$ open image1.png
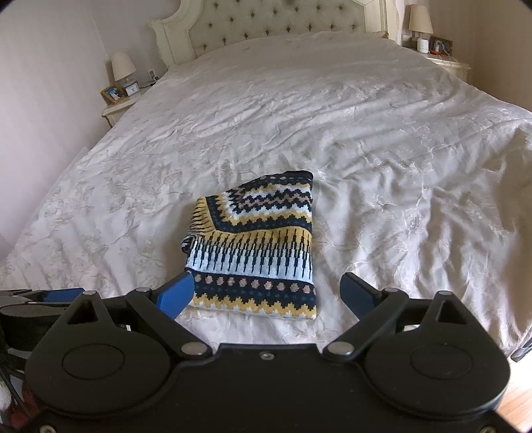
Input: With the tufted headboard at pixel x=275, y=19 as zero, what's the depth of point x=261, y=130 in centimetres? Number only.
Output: -61.4
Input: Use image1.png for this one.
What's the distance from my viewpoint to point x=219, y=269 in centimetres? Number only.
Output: 34.7
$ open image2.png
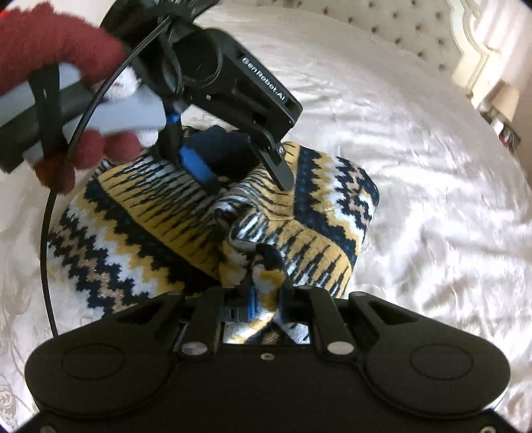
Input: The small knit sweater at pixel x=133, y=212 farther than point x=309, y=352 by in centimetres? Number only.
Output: 15.0
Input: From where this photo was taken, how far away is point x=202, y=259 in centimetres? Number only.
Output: 19.5
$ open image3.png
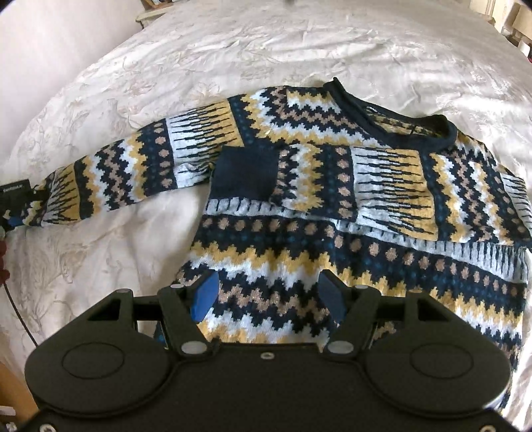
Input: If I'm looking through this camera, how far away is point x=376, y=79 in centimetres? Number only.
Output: 32.6
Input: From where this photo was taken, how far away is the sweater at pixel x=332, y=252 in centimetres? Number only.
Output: 19.8
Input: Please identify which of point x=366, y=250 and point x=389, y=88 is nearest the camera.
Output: point x=366, y=250
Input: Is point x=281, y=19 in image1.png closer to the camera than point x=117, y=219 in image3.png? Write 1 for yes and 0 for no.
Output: 0
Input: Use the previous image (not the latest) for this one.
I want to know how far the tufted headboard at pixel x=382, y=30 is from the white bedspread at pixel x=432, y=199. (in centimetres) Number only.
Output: 126.4
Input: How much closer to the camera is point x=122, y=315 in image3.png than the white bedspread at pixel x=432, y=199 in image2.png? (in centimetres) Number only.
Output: 25.6
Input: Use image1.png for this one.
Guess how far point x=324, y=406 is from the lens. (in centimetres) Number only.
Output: 3.9
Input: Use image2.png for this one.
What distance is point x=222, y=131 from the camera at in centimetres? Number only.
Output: 28.7
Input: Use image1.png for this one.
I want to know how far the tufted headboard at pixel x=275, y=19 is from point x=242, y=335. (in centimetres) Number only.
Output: 177.6
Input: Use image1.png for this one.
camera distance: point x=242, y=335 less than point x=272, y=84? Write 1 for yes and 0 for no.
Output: 1
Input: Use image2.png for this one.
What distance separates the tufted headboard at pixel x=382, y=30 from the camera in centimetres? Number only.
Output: 95.8
